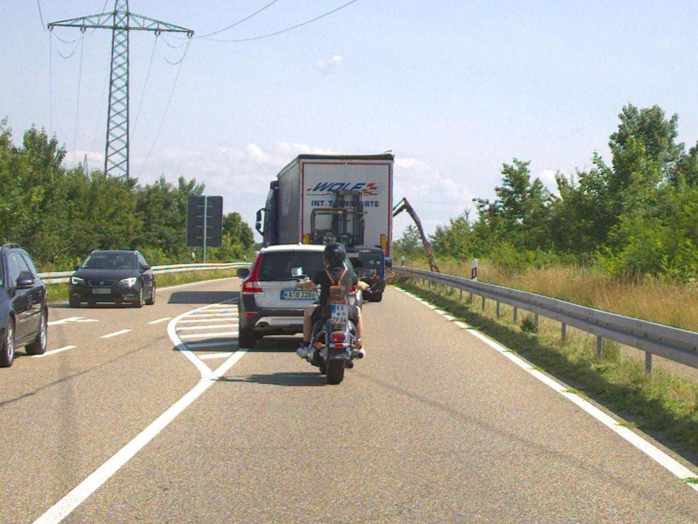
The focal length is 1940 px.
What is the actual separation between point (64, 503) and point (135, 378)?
10333 mm

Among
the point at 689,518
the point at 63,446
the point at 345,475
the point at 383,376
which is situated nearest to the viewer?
the point at 689,518

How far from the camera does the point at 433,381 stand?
21.3 meters

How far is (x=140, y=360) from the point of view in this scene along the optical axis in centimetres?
2490

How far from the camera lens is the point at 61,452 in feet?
46.0

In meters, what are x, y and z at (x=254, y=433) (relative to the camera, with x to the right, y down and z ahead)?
(-0.76, 1.36, 15.54)

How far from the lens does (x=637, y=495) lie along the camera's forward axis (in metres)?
11.7

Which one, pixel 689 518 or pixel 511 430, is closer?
pixel 689 518

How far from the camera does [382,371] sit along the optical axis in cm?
2322

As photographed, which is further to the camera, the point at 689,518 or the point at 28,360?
the point at 28,360

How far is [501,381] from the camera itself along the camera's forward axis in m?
21.6

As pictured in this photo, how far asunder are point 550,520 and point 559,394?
901 cm

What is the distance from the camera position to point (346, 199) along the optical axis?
52439mm

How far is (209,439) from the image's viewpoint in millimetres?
14987

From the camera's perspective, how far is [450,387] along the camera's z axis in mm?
20752

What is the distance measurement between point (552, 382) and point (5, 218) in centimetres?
4997

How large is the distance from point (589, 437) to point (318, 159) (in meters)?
37.1

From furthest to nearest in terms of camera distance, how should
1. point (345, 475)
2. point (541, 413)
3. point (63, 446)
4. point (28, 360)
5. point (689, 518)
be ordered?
1. point (28, 360)
2. point (541, 413)
3. point (63, 446)
4. point (345, 475)
5. point (689, 518)

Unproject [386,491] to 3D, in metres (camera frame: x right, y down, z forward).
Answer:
(0.23, 1.40, 11.91)

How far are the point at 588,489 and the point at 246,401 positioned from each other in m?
7.03

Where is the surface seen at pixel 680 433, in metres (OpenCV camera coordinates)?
(2.67, 1.37, 15.55)

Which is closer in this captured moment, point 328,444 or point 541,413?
point 328,444

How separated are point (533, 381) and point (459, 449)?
7123mm
